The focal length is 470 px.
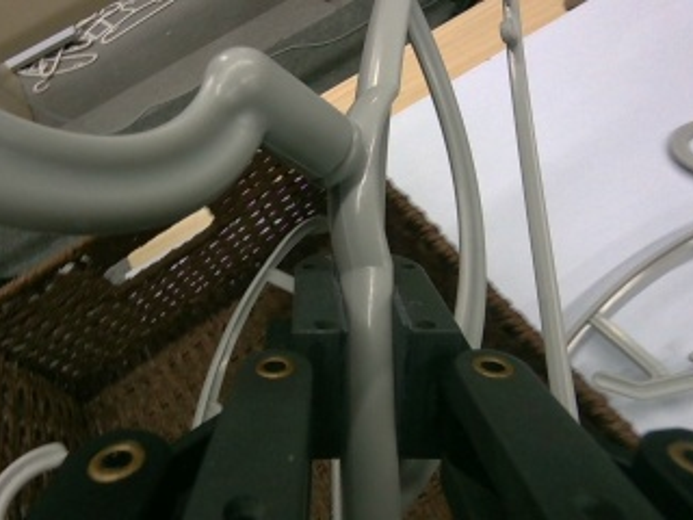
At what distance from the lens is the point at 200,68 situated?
1536 millimetres

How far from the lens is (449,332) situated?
7.9cm

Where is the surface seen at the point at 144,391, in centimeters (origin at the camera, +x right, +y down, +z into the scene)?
(-15.1, 9.8, 34.1)

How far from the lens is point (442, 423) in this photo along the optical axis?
0.079 m

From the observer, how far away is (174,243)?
39.0 cm

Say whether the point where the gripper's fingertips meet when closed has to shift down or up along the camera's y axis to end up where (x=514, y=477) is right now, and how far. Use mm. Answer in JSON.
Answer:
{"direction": "down", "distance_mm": 17}

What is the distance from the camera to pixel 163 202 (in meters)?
0.065

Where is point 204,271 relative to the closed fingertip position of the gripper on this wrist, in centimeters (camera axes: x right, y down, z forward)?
(-10.9, 0.1, 23.3)

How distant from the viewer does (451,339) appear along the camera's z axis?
7.9 centimetres

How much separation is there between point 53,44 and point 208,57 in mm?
672

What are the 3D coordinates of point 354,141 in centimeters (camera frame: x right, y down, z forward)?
(0.1, -2.4, 9.4)

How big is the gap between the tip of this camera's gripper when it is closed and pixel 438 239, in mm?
127

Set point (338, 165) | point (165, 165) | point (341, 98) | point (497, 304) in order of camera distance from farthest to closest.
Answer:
point (341, 98) > point (497, 304) > point (338, 165) > point (165, 165)

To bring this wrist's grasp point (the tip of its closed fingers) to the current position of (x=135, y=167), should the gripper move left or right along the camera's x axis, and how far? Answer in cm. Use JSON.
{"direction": "left", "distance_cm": 3.1}

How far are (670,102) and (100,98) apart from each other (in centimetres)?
164.1

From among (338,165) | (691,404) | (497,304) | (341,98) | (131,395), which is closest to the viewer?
(338,165)

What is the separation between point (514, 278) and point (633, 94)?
0.205 m

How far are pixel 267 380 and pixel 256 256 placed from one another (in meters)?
0.304

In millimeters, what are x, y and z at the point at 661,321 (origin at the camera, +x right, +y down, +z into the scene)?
(203, 40, 315)

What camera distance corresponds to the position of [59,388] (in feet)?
1.070

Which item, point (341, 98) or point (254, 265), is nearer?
point (254, 265)

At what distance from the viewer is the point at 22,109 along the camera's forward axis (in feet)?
4.912

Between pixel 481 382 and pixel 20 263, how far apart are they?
1694mm

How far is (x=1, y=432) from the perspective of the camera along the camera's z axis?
249 millimetres

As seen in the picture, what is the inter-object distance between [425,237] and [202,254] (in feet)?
0.570

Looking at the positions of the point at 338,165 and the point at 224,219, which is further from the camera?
the point at 224,219

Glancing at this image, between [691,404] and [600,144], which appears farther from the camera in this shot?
[600,144]
